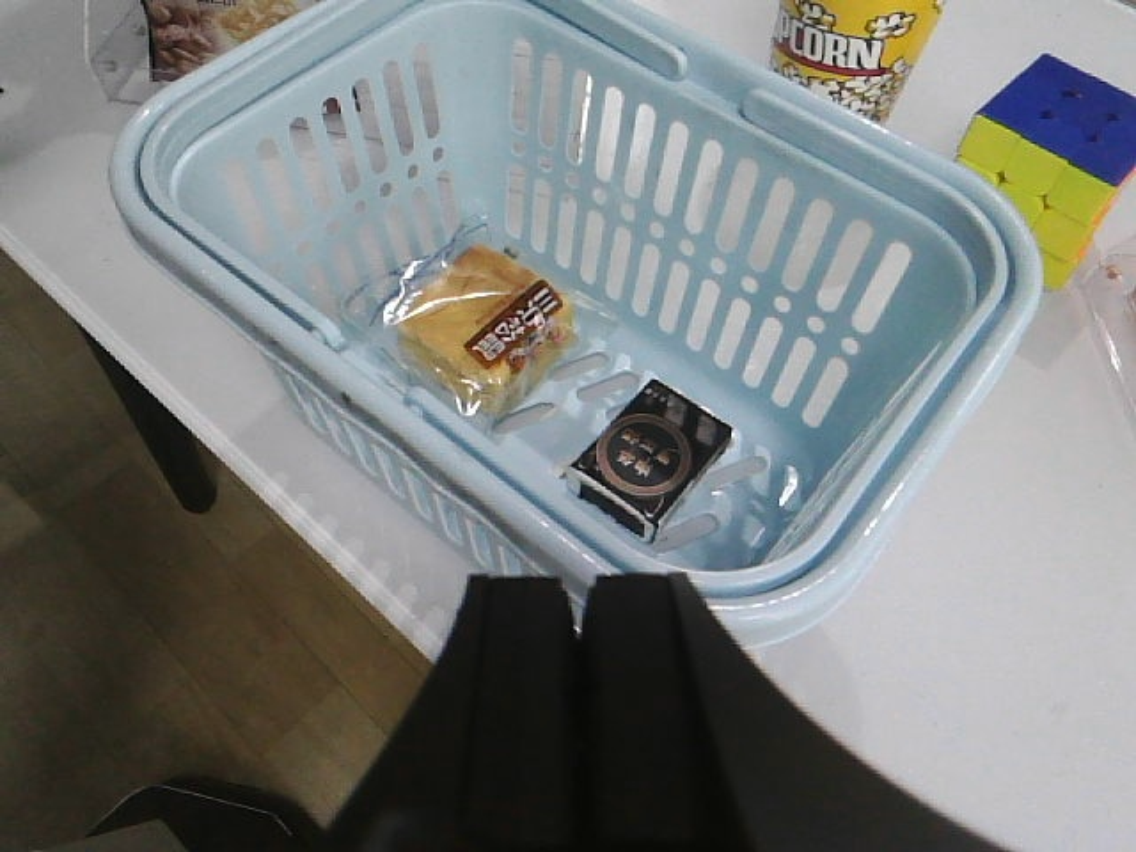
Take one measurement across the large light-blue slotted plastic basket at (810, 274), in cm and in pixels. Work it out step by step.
Physical size ≈ 31.5 cm
Edge pixels: (166, 90), (925, 470)
Size in pixels = √((925 − 166)² + (470 − 90)²) = 849 px
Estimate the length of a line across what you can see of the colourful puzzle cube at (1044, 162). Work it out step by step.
Physical size ≈ 8.9 cm
Edge pixels: (973, 119), (1111, 203)
Size in pixels = √((1111 − 973)² + (203 − 119)²) = 162 px
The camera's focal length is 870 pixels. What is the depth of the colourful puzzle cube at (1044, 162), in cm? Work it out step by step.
Depth = focal length × physical size ÷ size in pixels = 870 × 8.9 ÷ 162 = 47.8 cm
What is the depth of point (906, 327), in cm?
37.8
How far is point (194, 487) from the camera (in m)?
1.227
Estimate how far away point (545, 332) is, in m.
0.467
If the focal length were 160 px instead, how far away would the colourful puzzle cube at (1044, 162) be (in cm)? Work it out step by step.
Depth = focal length × physical size ÷ size in pixels = 160 × 8.9 ÷ 162 = 8.8 cm
